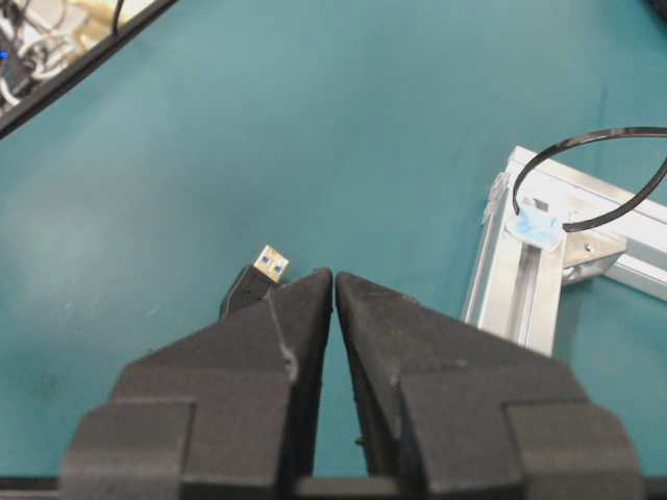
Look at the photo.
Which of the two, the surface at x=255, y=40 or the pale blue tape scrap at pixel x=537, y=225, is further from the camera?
Checking the surface at x=255, y=40 against the pale blue tape scrap at pixel x=537, y=225, the farther from the camera turns out to be the surface at x=255, y=40.
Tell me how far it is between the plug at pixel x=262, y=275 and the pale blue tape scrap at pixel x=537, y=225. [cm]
The distance separating the plug at pixel x=262, y=275 and the pale blue tape scrap at pixel x=537, y=225 is roughly 11.4 centimetres.
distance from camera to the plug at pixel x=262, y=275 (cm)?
Relative to the camera, the plug at pixel x=262, y=275 sits at a depth of 26.2 centimetres.
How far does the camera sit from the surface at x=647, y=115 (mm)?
The range from the camera to the surface at x=647, y=115 is 409 millimetres.
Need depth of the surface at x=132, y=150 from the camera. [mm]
From the lens, the surface at x=132, y=150 is about 296 millimetres away.
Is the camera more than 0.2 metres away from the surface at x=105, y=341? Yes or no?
Yes.
